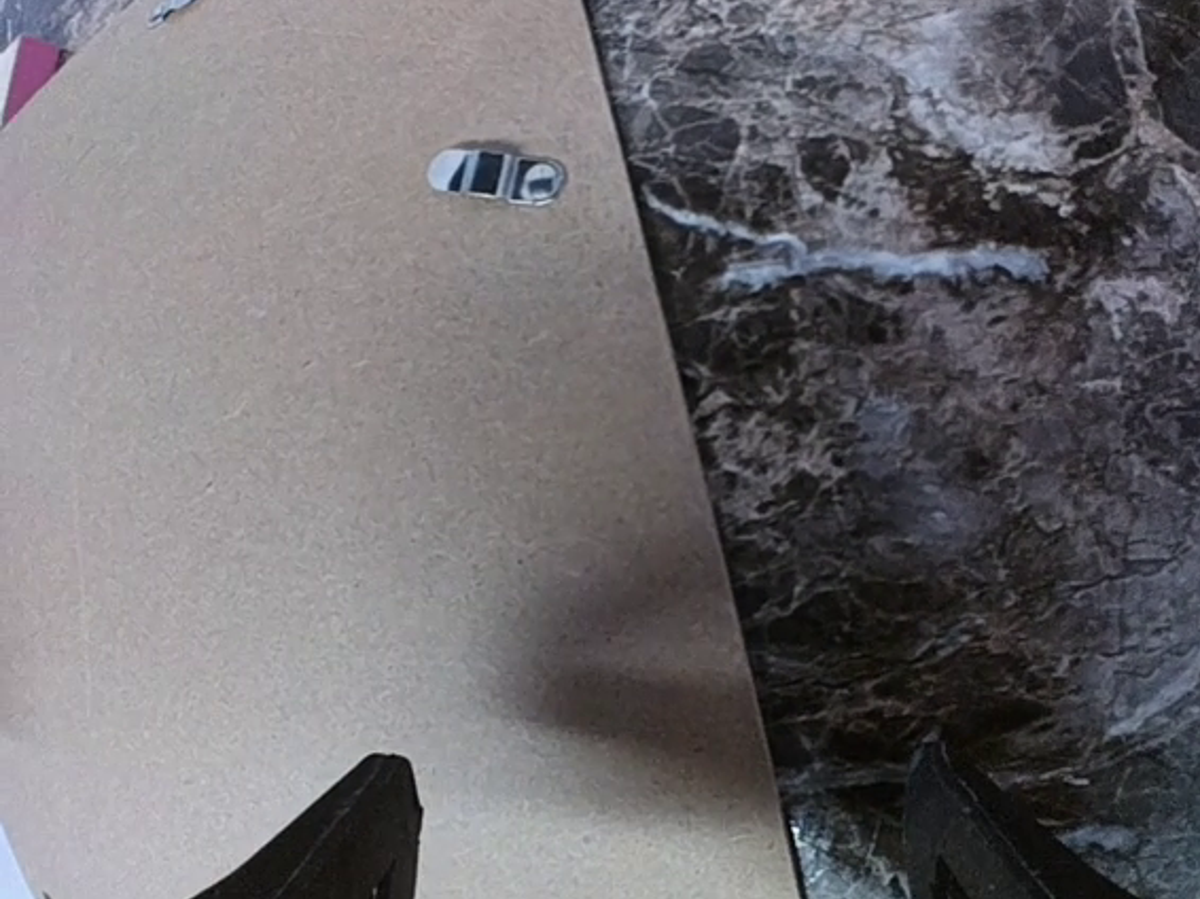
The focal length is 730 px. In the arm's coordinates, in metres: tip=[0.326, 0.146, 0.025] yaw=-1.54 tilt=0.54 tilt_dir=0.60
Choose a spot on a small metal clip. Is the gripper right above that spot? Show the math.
Small metal clip: at (463, 172)
Going straight down, the gripper lands at: (689, 759)
Offset right in the picture: about -0.038 m
Offset up in the picture: about 0.096 m
Picture right, in the arm's axes = (cos(yaw), sin(yaw)) = (cos(-1.54), sin(-1.54)) = (0.031, -1.000)
Picture up, in the arm's axes = (-sin(yaw), cos(yaw)) = (1.000, 0.031)
Move = offset right * picture right + offset up * picture up = -0.038 * (0.031, -1.000) + 0.096 * (1.000, 0.031) = (0.095, 0.041) m
Goal = tip + move = (0.326, 0.146) + (0.095, 0.041) = (0.421, 0.187) m
Length of the move = sqrt(0.095^2 + 0.041^2) = 0.103 m
Lined up (within 0.02 m)? 0.103 >= 0.02, so no
